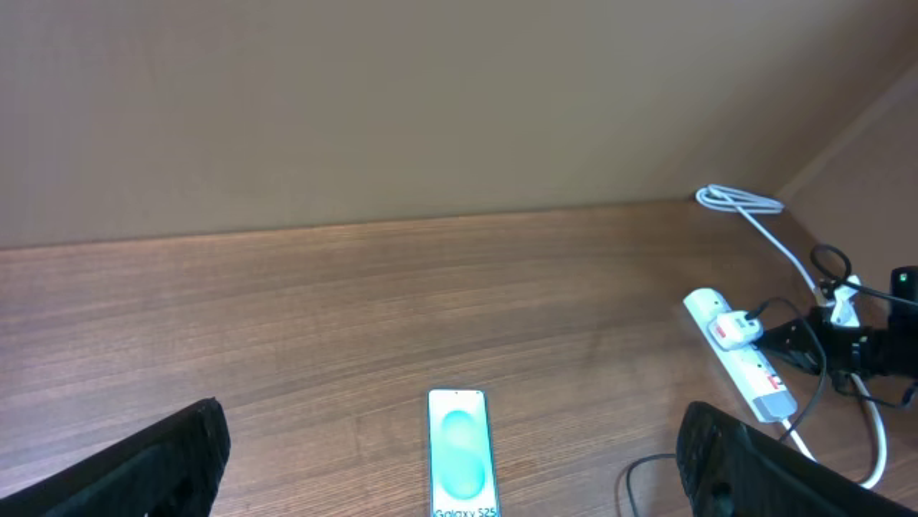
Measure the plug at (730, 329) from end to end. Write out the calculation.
Real size ≈ 6.6 cm
Endpoints: (714, 338), (757, 317)
Size in pixels = √((757 - 714)² + (338 - 317)²) = 48 px
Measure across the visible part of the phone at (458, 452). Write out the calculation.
Real size ≈ 6.7 cm
Endpoints: (431, 453), (491, 452)
Size in pixels = √((491 - 431)² + (453 - 452)²) = 60 px
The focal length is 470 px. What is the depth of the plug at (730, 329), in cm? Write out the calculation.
Distance from the camera = focal length × real size / size in pixels = 470 × 6.6 / 48 = 64.6 cm
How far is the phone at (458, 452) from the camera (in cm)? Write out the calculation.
Distance from the camera = focal length × real size / size in pixels = 470 × 6.7 / 60 = 52.5 cm
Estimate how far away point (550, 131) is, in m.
0.651
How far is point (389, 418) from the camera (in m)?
0.518
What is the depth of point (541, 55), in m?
0.546
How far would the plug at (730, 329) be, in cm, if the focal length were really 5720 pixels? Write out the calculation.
Distance from the camera = focal length × real size / size in pixels = 5720 × 6.6 / 48 = 786.5 cm
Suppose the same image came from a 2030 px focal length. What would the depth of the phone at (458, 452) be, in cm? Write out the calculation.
Distance from the camera = focal length × real size / size in pixels = 2030 × 6.7 / 60 = 226.7 cm
